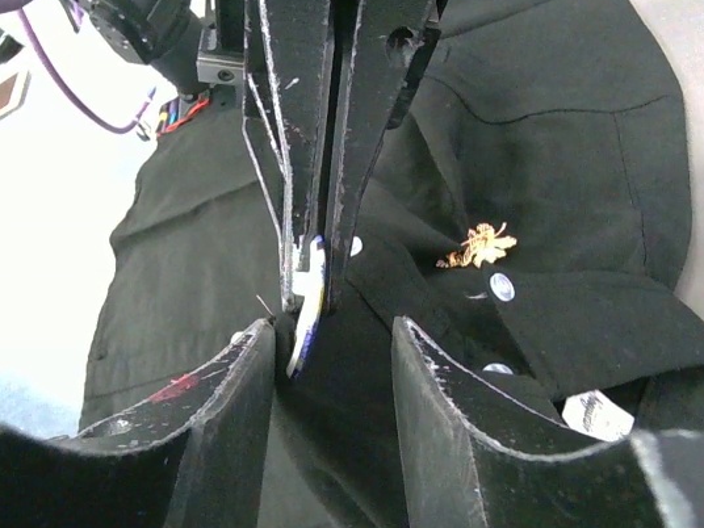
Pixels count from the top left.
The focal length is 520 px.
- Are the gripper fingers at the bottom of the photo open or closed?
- Open, with a gap between them
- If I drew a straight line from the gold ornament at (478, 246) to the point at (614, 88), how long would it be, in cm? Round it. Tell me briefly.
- The distance is about 13 cm.
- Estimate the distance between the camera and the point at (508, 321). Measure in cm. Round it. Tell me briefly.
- Somewhere near 21 cm.
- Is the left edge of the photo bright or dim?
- Very bright, almost washed out
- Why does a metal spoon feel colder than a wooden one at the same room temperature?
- Metal conducts heat away from your hand faster than wood does.
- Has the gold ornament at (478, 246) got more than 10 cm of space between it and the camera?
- yes
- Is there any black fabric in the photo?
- Yes, there is
